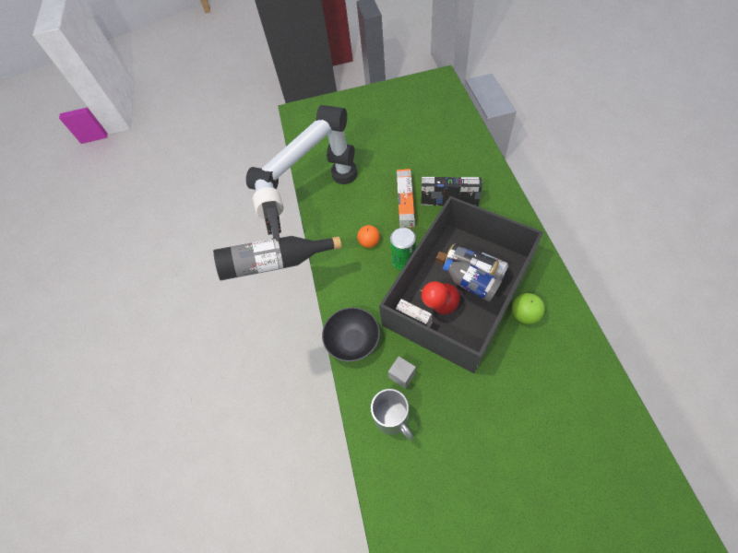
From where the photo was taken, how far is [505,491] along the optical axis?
0.925 meters

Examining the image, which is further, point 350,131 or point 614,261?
point 614,261

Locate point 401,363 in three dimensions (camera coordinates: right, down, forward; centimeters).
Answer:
(7.8, 20.7, 103.4)

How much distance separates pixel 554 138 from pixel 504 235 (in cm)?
151.9

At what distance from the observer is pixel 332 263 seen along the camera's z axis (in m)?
1.254

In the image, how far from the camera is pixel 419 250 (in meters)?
1.118

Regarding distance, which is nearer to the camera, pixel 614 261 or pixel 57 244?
pixel 614 261

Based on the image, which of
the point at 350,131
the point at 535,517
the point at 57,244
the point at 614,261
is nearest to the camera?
the point at 535,517

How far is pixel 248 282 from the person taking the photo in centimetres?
209.8

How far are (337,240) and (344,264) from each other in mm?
169

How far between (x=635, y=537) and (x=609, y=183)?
70.98 inches

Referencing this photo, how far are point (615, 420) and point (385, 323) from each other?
0.568m

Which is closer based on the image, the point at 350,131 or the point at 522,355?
the point at 522,355

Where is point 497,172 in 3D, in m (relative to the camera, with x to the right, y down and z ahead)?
(0.405, -0.326, 1.369)

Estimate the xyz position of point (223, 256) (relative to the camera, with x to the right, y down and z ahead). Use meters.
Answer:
(-0.336, -0.046, 1.007)

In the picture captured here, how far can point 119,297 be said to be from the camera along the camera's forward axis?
212.1cm

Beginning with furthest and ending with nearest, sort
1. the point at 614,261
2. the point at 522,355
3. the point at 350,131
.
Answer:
1. the point at 614,261
2. the point at 350,131
3. the point at 522,355

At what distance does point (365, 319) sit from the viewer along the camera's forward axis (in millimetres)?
1127

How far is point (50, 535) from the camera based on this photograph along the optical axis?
1.618 m

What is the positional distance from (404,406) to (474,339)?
0.247 m

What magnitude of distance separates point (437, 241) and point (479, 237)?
119 millimetres

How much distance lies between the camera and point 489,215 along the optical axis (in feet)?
3.776

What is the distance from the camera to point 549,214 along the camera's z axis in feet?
7.035
